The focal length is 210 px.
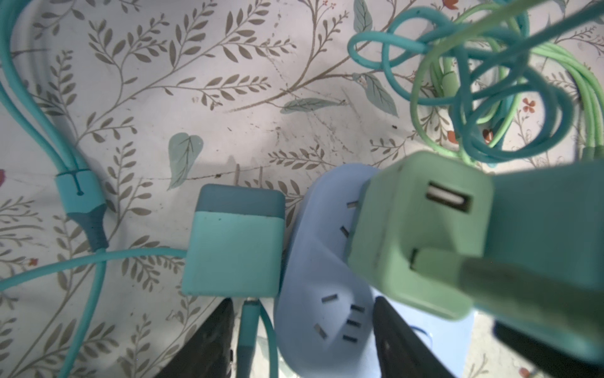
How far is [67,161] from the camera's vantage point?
0.108 meters

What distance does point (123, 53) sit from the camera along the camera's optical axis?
12.4 cm

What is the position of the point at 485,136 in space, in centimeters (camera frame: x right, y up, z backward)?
(13.3, 3.5, -15.3)

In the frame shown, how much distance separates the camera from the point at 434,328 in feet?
0.335

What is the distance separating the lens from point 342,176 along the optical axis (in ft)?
0.340

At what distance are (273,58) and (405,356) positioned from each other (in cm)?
15.4

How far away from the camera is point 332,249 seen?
99 millimetres

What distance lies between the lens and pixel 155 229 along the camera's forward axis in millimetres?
117

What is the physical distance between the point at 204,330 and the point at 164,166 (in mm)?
87

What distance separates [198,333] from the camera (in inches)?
2.84

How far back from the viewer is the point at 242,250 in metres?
0.093

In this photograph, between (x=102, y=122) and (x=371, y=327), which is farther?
(x=102, y=122)

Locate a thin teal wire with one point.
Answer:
(272,343)

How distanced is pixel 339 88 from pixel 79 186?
0.153 meters

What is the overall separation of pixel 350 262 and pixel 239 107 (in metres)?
0.104

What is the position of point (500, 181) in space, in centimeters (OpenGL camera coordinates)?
(5.9, 0.2, -6.3)

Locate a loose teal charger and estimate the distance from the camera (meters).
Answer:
[235,242], 0.093 meters

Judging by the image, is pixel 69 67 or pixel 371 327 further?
pixel 69 67
